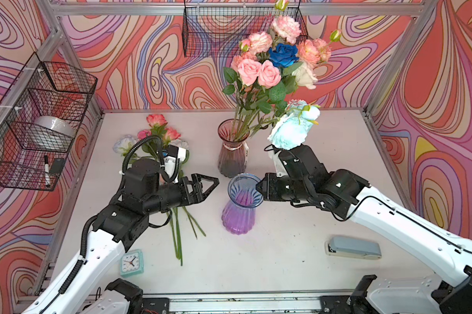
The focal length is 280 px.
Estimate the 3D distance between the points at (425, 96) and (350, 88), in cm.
32.3
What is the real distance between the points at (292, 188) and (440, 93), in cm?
63.2
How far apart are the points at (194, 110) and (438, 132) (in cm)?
89.7
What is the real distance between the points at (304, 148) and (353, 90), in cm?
80.0
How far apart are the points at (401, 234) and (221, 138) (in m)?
0.52
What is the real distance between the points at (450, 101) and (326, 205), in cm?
62.1
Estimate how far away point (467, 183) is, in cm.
78.1
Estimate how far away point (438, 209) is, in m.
0.89
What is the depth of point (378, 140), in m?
1.22
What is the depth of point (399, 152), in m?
1.09
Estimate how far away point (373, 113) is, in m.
1.29
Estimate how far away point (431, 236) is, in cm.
44.7
